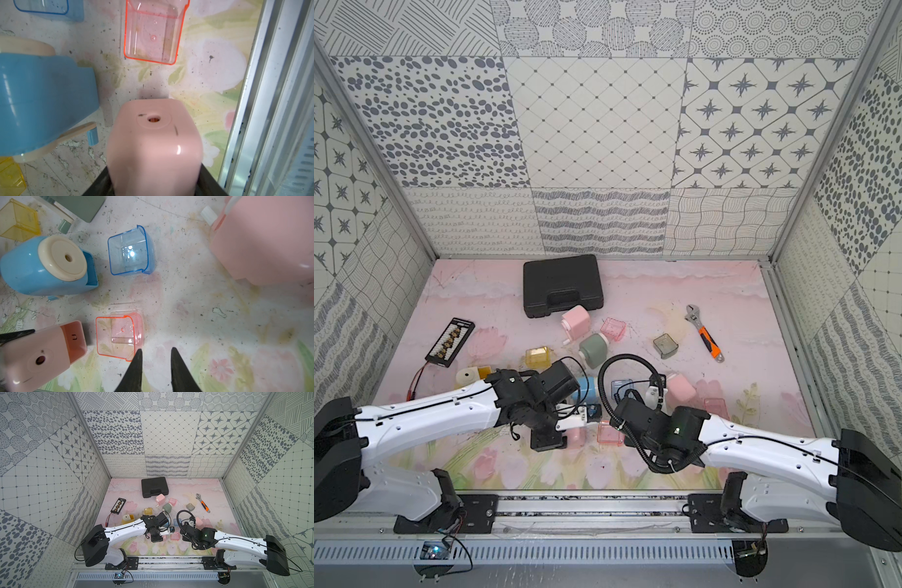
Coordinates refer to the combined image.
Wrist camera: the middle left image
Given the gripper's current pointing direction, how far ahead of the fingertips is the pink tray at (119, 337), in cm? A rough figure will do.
About 7 cm
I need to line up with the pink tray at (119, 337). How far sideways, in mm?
Left by 61 mm
